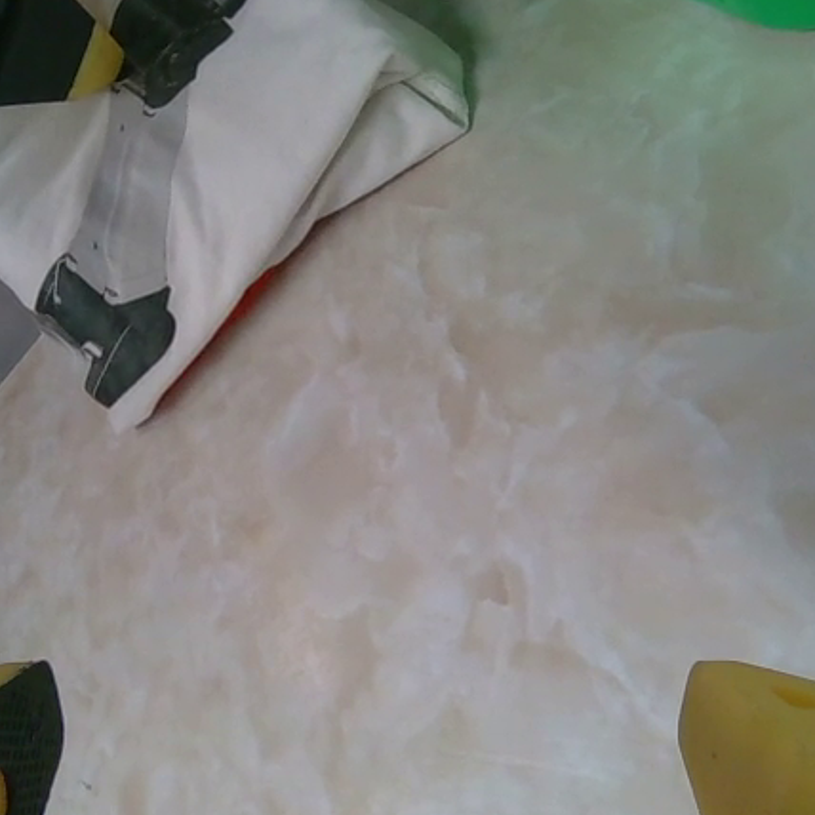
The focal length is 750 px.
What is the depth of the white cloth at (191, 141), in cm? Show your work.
Real size ≈ 20.3 cm
Edge pixels: (9, 285), (368, 2)
Size in the image = √((368 − 9)² + (285 − 2)²) = 457 px
Distance = focal length × real size ÷ size in the image = 750 × 20.3 ÷ 457 = 33.3 cm
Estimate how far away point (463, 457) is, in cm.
25.0
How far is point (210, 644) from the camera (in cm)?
28.6
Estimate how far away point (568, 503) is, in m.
0.22
